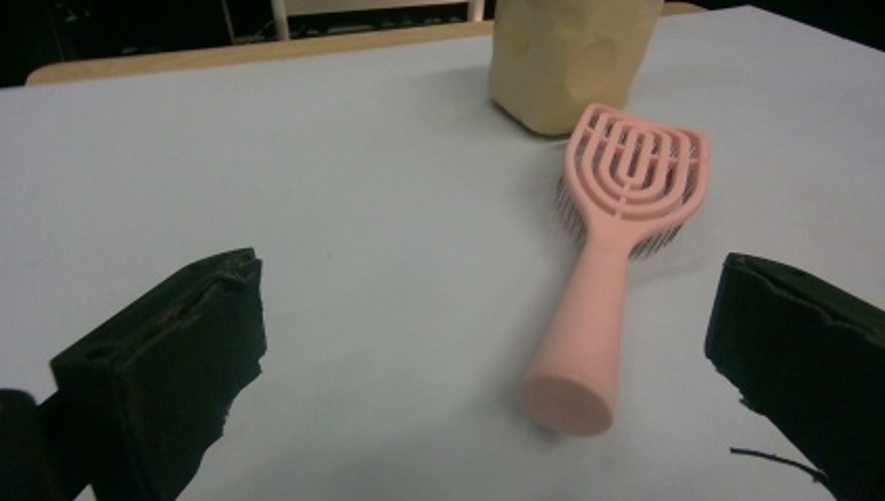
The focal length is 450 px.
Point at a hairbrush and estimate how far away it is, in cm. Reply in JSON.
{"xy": [635, 165], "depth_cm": 24.5}
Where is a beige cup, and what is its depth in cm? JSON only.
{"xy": [570, 44], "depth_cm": 26.5}
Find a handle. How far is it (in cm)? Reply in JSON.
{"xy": [570, 385], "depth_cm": 14.5}
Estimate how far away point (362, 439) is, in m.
0.161
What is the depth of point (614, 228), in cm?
21.4
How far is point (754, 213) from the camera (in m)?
0.268
